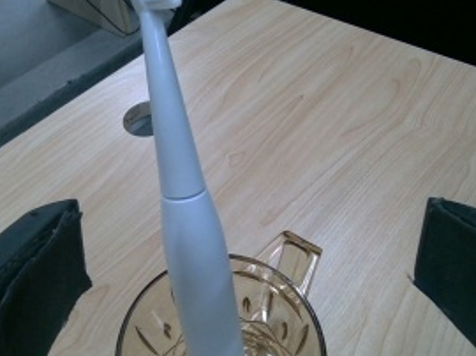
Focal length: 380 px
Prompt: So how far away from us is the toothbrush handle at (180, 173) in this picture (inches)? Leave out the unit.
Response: 4.9

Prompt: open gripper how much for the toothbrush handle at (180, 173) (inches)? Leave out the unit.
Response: 0.4

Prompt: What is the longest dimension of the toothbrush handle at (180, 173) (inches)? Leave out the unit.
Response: 2.1

